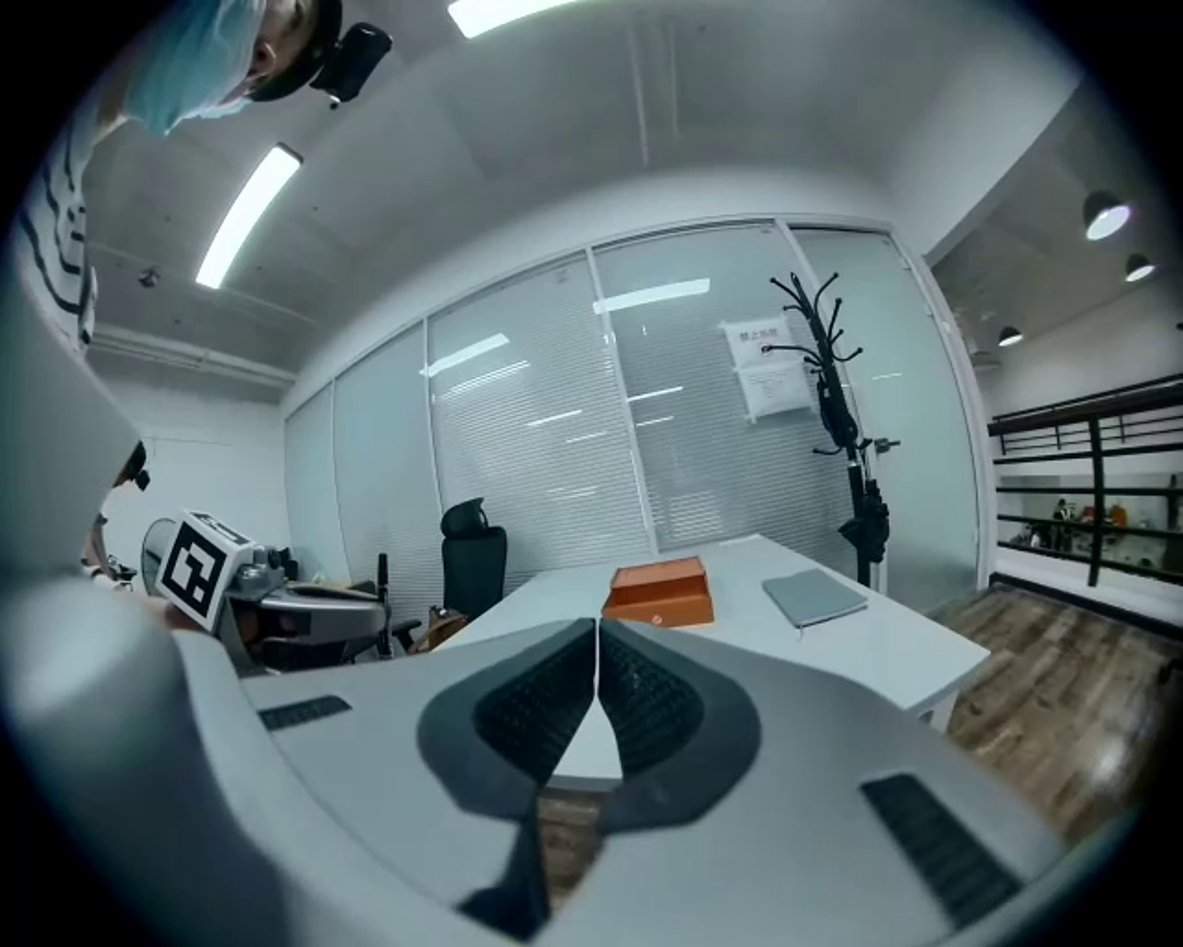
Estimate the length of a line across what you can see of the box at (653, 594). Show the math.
Physical size: about 25.8 cm
Opposite edges: (607, 599), (709, 589)
Size in the image = sqrt((709 - 607)^2 + (599 - 589)^2) = 102 px
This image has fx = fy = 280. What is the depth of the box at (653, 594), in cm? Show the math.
Depth = focal length * physical size / size in the image = 280 * 25.8 / 102 = 70.8 cm
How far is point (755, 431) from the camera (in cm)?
114.0
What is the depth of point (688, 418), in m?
1.204
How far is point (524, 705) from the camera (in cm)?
6.5
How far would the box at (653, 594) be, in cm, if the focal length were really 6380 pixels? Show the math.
Depth = focal length * physical size / size in the image = 6380 * 25.8 / 102 = 1613.8 cm
